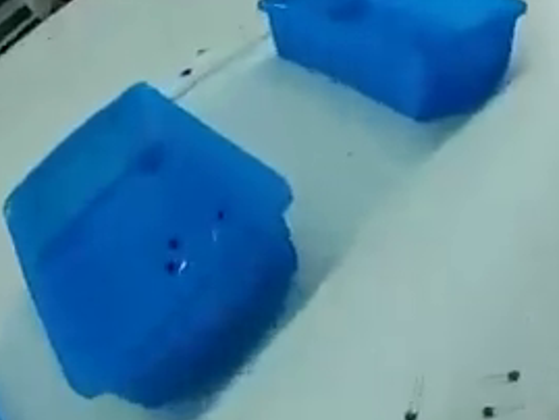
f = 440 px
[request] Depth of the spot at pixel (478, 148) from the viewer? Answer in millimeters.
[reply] 240 millimeters.
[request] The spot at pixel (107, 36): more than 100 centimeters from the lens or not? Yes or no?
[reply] No.
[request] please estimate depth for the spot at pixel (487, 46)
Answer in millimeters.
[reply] 248 millimeters.
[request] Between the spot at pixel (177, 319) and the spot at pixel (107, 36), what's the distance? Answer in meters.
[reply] 0.465 meters.
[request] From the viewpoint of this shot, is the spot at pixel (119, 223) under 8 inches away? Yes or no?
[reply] No.
